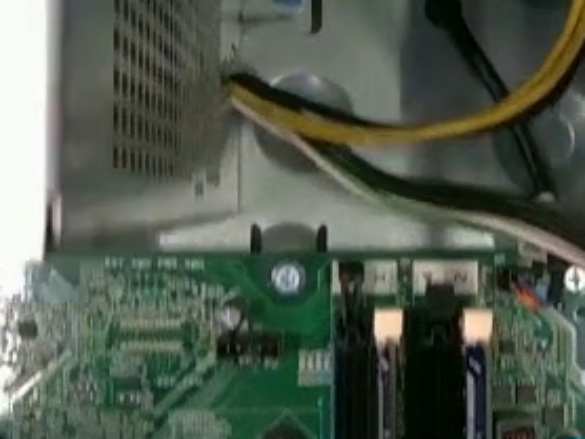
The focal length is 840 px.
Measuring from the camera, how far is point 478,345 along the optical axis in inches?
7.53

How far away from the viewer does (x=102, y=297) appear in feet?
0.702

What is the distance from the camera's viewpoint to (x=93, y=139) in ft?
0.266

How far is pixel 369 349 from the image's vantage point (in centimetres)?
20.7

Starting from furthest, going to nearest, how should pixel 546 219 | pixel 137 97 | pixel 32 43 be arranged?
pixel 546 219 > pixel 137 97 > pixel 32 43

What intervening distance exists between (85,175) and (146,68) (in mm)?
33

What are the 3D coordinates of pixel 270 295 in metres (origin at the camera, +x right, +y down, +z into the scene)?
(-0.005, 0.019, 0.212)

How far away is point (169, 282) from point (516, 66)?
10.7 centimetres

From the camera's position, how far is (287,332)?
0.212 m

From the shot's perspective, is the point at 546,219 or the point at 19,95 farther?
the point at 546,219

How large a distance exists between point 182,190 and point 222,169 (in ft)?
0.179

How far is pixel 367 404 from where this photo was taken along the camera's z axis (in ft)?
0.682

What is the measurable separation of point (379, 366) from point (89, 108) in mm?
140

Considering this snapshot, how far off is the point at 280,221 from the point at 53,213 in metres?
0.151

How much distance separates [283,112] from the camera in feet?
0.630

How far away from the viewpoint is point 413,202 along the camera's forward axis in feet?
0.677

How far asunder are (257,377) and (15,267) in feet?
0.219

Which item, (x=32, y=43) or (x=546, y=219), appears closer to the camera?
(x=32, y=43)

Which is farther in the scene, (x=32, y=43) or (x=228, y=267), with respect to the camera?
(x=228, y=267)

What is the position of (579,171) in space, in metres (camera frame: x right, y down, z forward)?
(0.077, -0.013, 0.218)

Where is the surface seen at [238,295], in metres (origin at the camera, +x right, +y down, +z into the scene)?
(-0.013, 0.019, 0.212)

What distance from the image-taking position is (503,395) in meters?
0.209

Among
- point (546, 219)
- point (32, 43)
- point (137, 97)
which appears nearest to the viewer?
point (32, 43)
